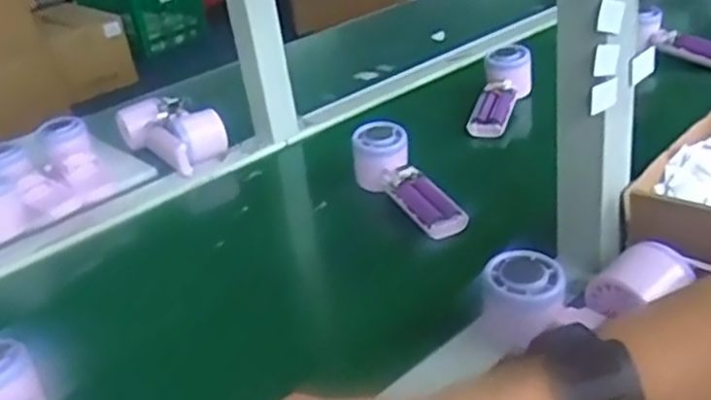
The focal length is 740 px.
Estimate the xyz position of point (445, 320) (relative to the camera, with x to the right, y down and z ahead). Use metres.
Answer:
(0.114, 0.154, 0.949)

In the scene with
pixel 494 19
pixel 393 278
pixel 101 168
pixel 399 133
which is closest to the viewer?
pixel 399 133

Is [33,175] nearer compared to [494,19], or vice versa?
[33,175]

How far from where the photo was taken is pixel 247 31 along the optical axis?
2.761ft

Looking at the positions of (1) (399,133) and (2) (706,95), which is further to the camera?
(2) (706,95)

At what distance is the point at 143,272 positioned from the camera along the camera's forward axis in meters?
0.81

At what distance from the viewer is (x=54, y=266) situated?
2.519 feet

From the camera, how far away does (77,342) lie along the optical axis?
2.590 feet

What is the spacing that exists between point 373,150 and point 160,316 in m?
0.31

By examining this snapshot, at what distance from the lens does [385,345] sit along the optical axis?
96.2 cm

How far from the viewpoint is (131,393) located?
824mm

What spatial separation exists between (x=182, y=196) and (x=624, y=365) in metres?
0.60

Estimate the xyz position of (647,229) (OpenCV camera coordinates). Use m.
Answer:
(0.221, 0.022, 0.563)

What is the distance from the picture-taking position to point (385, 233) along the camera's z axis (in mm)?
925

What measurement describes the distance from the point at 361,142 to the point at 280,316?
279mm

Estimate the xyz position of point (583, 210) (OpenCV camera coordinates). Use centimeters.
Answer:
(17.5, 0.8, 57.1)

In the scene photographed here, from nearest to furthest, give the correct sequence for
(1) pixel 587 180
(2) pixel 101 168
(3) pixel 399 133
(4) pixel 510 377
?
(4) pixel 510 377
(1) pixel 587 180
(3) pixel 399 133
(2) pixel 101 168

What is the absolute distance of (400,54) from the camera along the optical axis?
1.46 meters

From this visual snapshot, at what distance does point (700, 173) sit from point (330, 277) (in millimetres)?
478

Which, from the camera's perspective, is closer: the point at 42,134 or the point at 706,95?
the point at 42,134

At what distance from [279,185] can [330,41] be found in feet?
1.87

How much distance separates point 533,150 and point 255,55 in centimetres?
35.1

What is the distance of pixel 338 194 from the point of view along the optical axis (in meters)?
0.92
